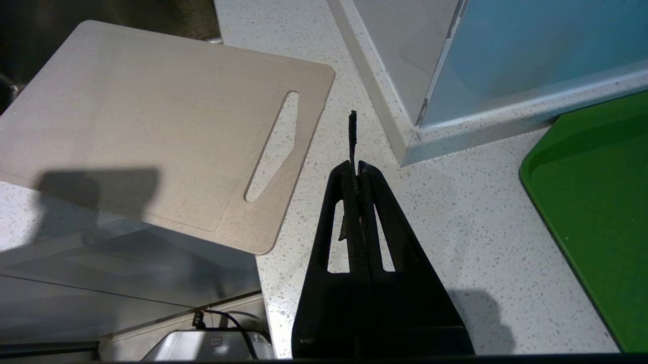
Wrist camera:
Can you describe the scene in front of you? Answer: I'm looking down at a speckled white countertop, with my black gripper reaching in from the bottom. A beige board with a slot cut through it lies on the left, overhanging the counter's edge, and part of a green item with a raised rim is on the right. A bluish panel stands behind a low ledge at the upper right.
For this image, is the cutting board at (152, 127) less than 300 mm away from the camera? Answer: No.
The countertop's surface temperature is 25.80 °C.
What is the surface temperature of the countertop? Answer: The countertop's surface temperature is 25.80 °C.
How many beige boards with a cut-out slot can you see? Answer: I can see one beige board with a cut-out slot.
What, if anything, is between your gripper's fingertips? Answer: There is a thin, dark, strip-like object between my fingertips.
